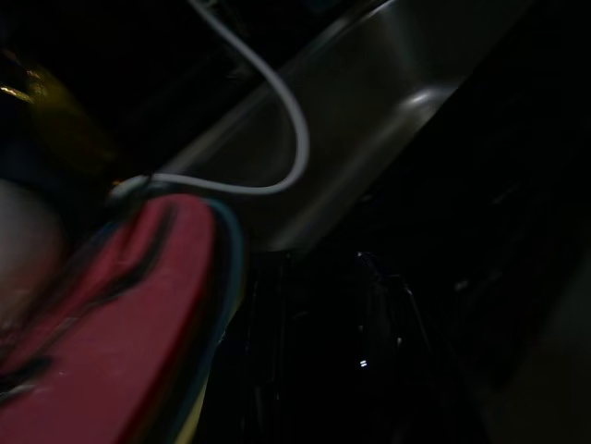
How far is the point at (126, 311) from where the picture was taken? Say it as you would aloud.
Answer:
sixteen centimetres
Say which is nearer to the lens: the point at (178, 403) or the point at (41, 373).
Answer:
the point at (178, 403)
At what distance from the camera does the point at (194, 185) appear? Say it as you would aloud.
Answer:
forty-six centimetres
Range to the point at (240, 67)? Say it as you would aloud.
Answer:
fifty-five centimetres
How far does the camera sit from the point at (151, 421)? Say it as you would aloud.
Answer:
eleven centimetres
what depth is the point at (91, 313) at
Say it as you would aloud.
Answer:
eighteen centimetres
